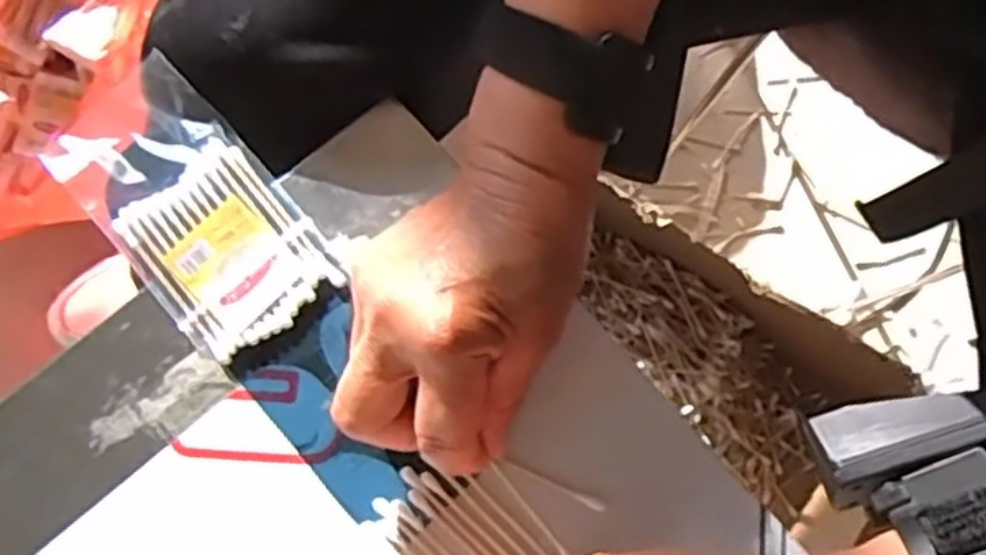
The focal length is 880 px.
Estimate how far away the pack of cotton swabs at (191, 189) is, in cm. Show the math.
Edges: (98, 96), (290, 327)
Actual size ≈ 12.2 cm
Size in pixels = √((290 - 98)² + (327 - 96)²) = 300 px
Depth = focal length · actual size / size in pixels = 880 · 12.2 / 300 = 35.8 cm
